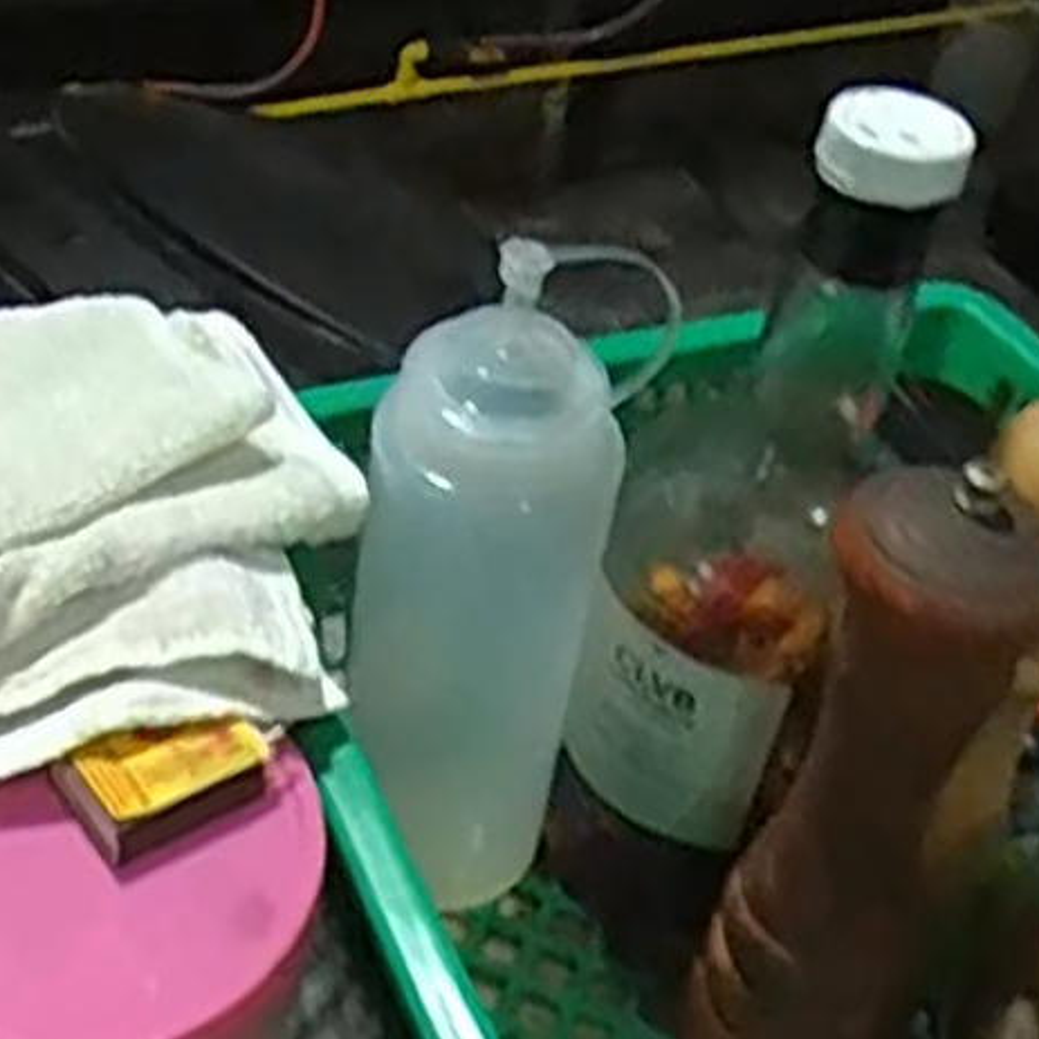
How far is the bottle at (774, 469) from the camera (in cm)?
55.5
